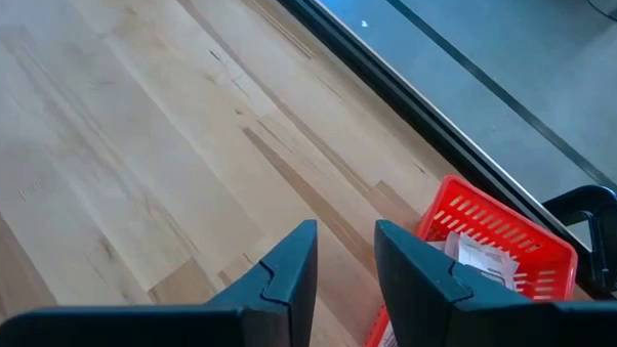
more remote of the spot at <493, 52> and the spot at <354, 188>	The spot at <493, 52>
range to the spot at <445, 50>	1.69 m
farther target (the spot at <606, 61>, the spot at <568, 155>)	The spot at <606, 61>
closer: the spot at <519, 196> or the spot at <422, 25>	The spot at <519, 196>
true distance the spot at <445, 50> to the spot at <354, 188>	1.68 m
